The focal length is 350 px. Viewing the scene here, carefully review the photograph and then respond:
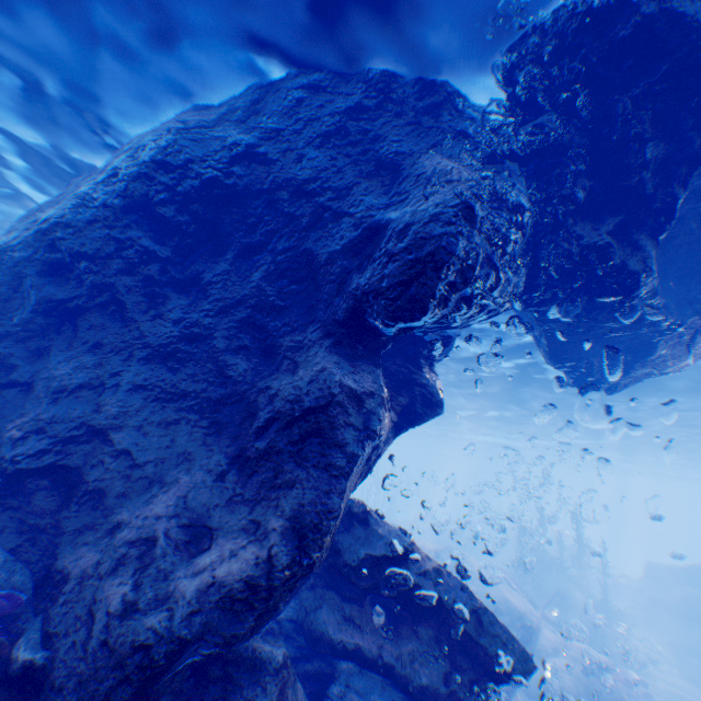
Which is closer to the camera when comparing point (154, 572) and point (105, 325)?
point (154, 572)

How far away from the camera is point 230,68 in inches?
262

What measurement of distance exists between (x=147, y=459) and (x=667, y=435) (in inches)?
1361

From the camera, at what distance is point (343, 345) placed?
558cm

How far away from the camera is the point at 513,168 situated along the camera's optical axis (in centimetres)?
602

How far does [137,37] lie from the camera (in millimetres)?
6430

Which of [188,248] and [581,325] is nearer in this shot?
[188,248]

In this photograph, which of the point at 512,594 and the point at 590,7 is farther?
the point at 512,594

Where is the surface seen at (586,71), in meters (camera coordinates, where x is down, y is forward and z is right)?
(-4.01, 5.05, 3.40)

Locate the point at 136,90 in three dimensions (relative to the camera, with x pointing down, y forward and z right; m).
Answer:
(-5.51, 7.43, -4.54)

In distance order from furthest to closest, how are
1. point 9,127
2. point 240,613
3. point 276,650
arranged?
1. point 9,127
2. point 276,650
3. point 240,613

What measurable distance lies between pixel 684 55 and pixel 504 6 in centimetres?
248

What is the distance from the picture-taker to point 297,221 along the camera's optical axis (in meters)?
6.18

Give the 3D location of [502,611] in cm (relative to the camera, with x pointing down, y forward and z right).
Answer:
(1216, 1631, 706)

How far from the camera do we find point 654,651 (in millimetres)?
19797

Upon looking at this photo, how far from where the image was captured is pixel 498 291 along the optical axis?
5.77 m

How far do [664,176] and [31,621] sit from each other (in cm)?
1056

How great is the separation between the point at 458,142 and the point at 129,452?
24.1 feet

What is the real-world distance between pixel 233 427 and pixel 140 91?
7462mm

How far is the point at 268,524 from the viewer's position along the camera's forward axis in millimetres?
4332

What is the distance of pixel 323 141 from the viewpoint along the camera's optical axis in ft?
20.3

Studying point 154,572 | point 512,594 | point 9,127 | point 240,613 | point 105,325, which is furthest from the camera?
point 512,594

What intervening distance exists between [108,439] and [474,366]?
58.9 ft
